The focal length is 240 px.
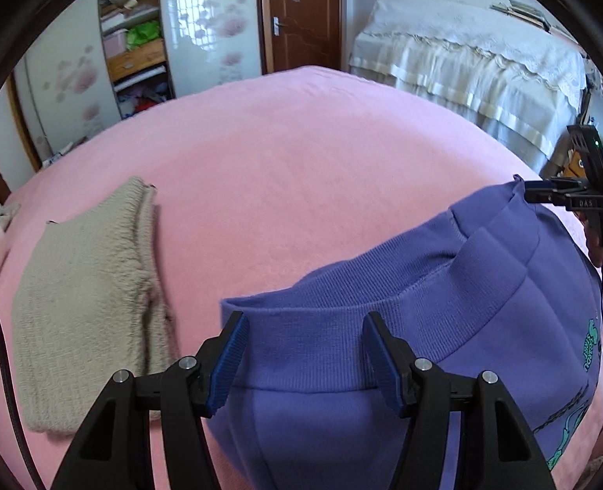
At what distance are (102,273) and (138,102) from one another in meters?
2.028

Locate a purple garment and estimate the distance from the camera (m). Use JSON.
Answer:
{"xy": [429, 323], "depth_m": 0.132}

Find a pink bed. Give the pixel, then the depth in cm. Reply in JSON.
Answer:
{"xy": [304, 166], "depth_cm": 34.3}

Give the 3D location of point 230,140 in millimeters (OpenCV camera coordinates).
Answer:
(-137, -204, 425)

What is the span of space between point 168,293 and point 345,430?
200mm

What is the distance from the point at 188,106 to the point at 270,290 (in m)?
0.805

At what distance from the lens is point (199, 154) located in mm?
398

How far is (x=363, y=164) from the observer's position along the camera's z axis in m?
0.345

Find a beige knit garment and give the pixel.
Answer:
[88, 303]

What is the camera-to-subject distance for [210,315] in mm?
197

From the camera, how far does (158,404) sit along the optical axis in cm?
5.8

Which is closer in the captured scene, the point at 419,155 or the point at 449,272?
the point at 449,272

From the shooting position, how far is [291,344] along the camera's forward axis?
127 mm

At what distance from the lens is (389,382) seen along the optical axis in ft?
0.240

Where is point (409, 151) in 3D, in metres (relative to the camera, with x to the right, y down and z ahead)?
(0.193, -0.169, 0.378)

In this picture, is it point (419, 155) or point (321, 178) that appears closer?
point (321, 178)

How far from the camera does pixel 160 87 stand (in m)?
1.417

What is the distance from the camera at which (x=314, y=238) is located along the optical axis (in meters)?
0.250

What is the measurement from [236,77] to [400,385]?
197.7 centimetres

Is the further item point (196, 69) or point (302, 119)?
point (196, 69)
